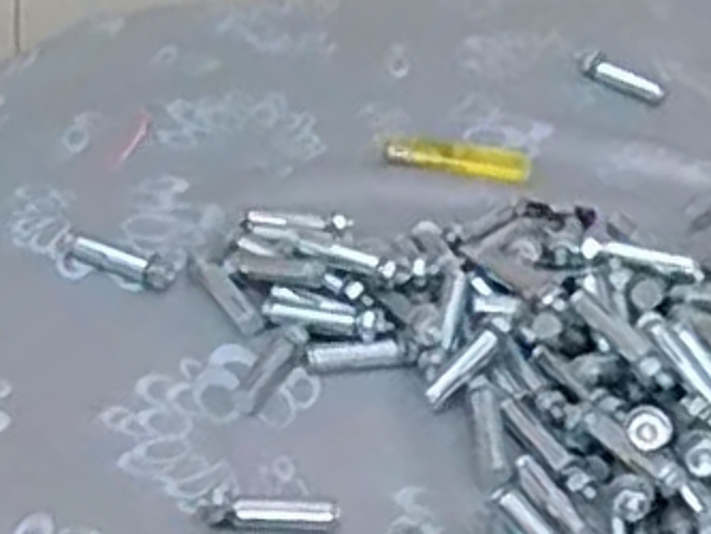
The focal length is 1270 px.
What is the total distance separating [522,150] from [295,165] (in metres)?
0.13

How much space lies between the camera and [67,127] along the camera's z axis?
679 millimetres

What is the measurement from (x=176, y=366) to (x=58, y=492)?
0.291 ft

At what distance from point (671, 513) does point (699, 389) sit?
0.05m

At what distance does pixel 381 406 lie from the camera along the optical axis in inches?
21.69

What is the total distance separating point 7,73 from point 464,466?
36.9cm

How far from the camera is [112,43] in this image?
2.442 ft

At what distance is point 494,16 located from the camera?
2.777 ft

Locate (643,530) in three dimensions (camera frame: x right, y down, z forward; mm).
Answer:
(107, 101, 517)

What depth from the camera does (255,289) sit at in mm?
592

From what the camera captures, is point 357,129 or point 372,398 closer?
point 372,398

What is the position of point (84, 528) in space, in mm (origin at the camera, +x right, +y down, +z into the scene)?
(-103, 100, 474)

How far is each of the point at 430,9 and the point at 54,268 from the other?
1.177 ft

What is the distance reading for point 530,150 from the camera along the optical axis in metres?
0.74

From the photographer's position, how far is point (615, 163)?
0.73 m

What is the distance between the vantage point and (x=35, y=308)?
567 millimetres

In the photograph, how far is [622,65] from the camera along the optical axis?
814 millimetres

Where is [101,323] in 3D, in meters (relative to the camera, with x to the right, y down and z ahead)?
(-0.115, 0.026, 0.565)

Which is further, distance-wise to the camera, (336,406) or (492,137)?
(492,137)

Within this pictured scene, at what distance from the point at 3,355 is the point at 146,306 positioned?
74mm
